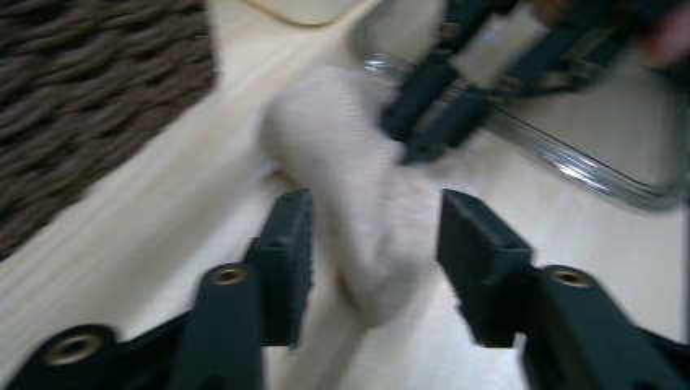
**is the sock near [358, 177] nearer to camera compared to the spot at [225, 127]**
Yes.

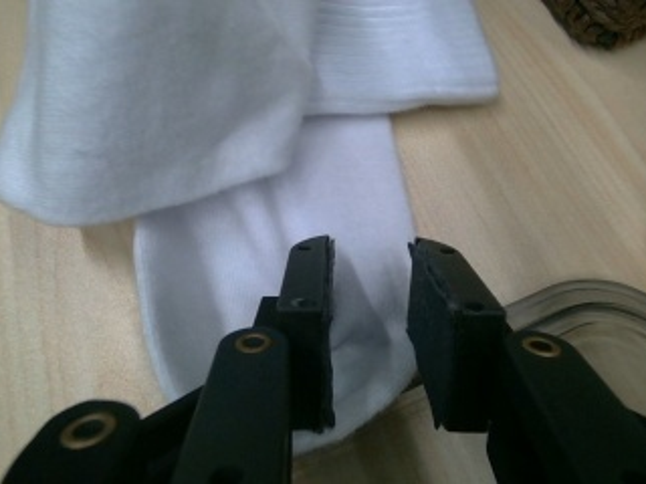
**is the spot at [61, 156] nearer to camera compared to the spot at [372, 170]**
Yes.

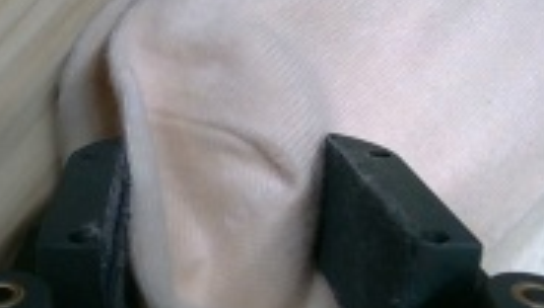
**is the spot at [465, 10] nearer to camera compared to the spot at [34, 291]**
No.

